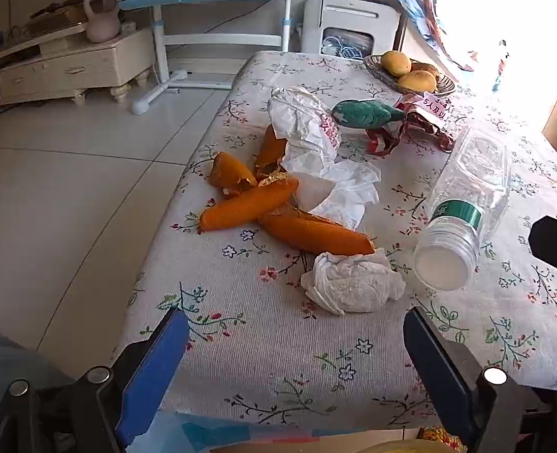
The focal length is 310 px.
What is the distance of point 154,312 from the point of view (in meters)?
0.163

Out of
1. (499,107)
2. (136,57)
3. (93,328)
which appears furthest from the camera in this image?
(136,57)

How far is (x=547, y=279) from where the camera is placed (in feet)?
0.606

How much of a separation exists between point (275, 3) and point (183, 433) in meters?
1.455

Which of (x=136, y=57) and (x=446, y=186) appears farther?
(x=136, y=57)

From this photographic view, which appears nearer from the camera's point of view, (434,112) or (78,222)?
(434,112)

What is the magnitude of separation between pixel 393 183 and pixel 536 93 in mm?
1299

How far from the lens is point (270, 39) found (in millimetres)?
1104

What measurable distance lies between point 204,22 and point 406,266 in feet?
4.905

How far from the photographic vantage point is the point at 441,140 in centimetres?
29.1

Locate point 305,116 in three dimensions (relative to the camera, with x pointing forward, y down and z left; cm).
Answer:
(22.4, -8.2, -2.0)

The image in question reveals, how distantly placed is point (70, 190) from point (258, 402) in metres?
1.001

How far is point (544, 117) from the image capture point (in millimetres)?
965

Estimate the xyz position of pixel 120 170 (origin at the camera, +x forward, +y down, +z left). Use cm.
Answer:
(93.0, -18.5, 52.4)

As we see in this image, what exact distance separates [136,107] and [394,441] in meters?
1.378

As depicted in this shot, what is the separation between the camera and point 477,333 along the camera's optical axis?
15.9 cm

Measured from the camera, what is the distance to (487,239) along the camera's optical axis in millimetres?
214

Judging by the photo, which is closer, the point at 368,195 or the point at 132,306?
the point at 132,306

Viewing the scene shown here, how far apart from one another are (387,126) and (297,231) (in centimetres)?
14.3

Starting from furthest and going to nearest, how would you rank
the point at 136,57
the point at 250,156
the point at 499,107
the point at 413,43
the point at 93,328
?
the point at 136,57 > the point at 413,43 > the point at 93,328 > the point at 499,107 > the point at 250,156

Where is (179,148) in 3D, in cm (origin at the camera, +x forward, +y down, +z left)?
(101.1, -26.4, 33.9)

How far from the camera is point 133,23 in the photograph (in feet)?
3.747

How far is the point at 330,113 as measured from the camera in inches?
9.75
